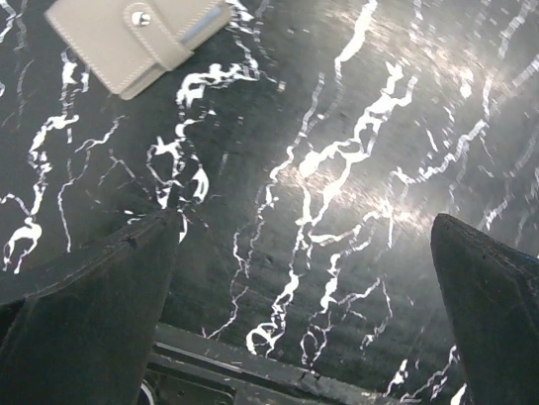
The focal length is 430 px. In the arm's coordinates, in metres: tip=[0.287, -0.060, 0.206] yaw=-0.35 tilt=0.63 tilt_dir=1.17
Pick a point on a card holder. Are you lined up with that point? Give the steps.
Card holder: pixel (134, 16)
Where the gripper would land if lowered straight down: (297, 135)
Error right in the picture ≈ -0.107 m
Error up in the picture ≈ 0.084 m
Picture right, in the arm's axes = (cos(yaw), sin(yaw)) = (cos(-0.35), sin(-0.35)) = (0.939, -0.343)
Picture up, in the arm's axes = (-sin(yaw), cos(yaw)) = (0.343, 0.939)
Move = error right × picture right + error up × picture up = -0.107 × (0.939, -0.343) + 0.084 × (0.343, 0.939) = (-0.072, 0.116) m
Goal = tip + move = (0.287, -0.060) + (-0.072, 0.116) = (0.215, 0.056) m
Length of the move = √((-0.072)² + 0.116²) = 0.137 m
Lined up (within 0.02 m)? 0.137 ≥ 0.02, so no
